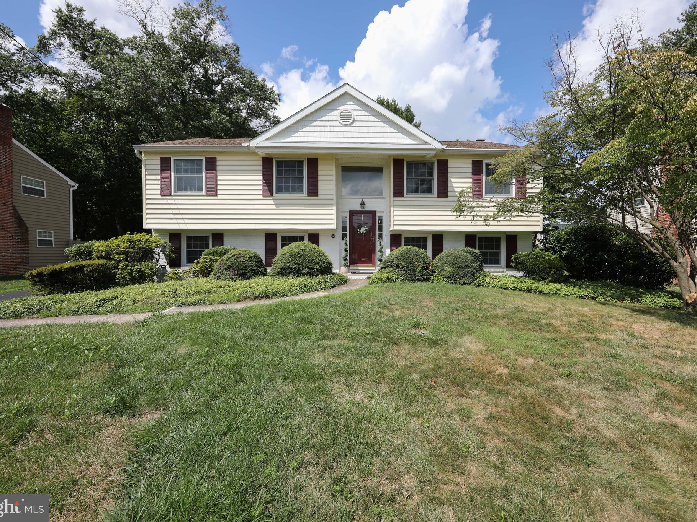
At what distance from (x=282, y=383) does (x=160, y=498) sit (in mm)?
1414

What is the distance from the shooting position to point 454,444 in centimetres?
222

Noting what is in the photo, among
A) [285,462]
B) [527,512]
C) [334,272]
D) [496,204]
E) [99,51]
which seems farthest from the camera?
[99,51]

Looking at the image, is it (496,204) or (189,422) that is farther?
(496,204)

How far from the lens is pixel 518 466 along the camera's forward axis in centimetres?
201

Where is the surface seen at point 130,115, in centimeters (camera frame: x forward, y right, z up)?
(2101, -1520, 1021)

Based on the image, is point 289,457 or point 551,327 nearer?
point 289,457

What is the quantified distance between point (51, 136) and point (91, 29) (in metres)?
8.49

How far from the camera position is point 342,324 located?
499 cm

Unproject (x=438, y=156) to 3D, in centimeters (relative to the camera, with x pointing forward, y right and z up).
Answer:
(1205, 378, 433)

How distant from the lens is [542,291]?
351 inches

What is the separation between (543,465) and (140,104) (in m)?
26.6

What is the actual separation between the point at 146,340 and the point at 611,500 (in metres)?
5.14

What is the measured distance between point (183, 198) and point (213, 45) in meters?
16.0

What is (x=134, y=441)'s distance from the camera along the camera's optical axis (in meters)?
2.19

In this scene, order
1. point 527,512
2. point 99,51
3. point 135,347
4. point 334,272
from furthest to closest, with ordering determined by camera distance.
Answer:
point 99,51, point 334,272, point 135,347, point 527,512

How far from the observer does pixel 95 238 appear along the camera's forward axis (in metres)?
23.9

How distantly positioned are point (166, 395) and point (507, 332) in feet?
15.9

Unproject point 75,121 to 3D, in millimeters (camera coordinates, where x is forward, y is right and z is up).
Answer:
(21227, -19179, 9881)

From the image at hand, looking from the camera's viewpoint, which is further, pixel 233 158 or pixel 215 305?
pixel 233 158

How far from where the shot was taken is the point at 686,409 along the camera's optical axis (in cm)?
278

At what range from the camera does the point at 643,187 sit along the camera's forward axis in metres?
7.63

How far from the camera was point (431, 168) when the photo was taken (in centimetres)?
1218
